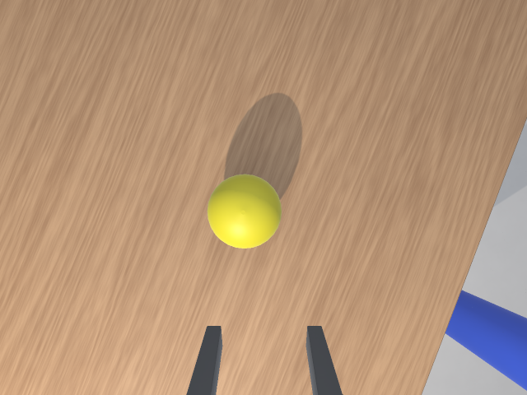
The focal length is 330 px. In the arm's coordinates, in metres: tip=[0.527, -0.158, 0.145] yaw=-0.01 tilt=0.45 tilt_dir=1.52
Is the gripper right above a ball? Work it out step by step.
Ball: at (244, 211)
Where the gripper would land: (260, 263)
Gap right in the picture ≈ -0.011 m
Gap up in the picture ≈ 0.044 m
Picture right, in the arm's axes = (cos(yaw), sin(yaw)) = (cos(-0.01), sin(-0.01)) = (1.000, -0.010)
Picture up, in the arm's axes = (-sin(yaw), cos(yaw)) = (0.010, 1.000)
Move = gap right × picture right + gap up × picture up = -0.011 × (1.000, -0.010) + 0.044 × (0.010, 1.000) = (-0.011, 0.044) m
New position = tip + move = (0.527, -0.158) + (-0.011, 0.044) = (0.516, -0.114) m
Length of the move = √((-0.011)² + 0.044²) = 0.045 m
Lined up (within 0.02 m)? 0.045 ≥ 0.02, so no
